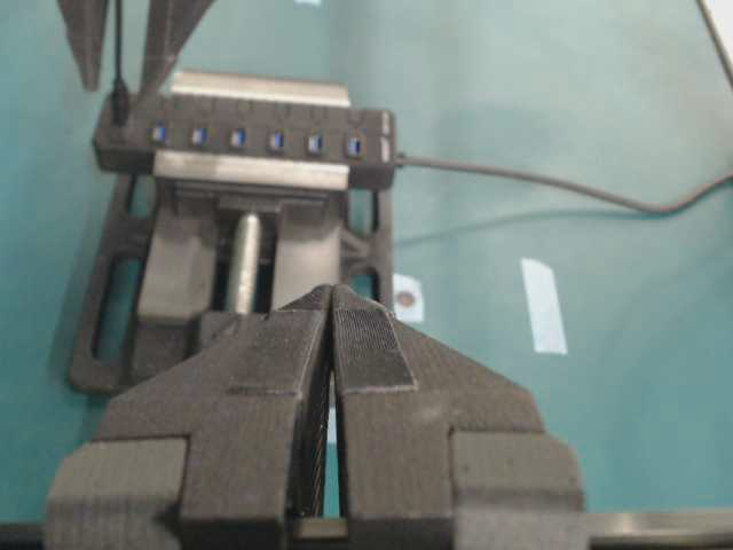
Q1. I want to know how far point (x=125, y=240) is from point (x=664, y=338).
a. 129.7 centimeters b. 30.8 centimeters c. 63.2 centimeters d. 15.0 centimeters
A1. b. 30.8 centimeters

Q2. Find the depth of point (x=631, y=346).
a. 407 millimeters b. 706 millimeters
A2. a. 407 millimeters

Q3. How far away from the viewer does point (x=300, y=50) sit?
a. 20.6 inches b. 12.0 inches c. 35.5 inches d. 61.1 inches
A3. a. 20.6 inches

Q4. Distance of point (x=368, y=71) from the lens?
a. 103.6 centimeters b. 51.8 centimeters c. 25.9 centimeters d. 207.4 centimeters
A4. b. 51.8 centimeters

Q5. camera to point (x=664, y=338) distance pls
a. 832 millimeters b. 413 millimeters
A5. b. 413 millimeters

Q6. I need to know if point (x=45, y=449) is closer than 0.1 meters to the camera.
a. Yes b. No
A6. b. No

